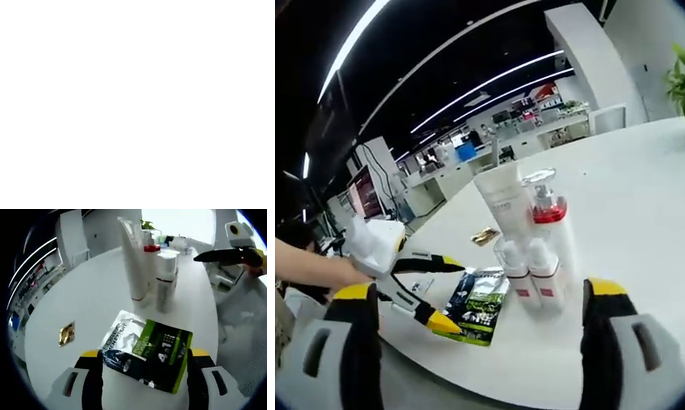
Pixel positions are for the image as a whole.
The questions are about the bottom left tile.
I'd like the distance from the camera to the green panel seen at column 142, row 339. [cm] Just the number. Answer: 15.0
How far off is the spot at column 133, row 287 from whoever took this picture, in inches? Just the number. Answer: 5.8
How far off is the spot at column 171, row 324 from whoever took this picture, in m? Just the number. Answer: 0.171
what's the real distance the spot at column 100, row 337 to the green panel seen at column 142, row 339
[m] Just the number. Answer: 0.088
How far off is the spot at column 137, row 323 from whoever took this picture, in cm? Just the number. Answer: 17.7
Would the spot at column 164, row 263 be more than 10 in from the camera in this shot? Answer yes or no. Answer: No.
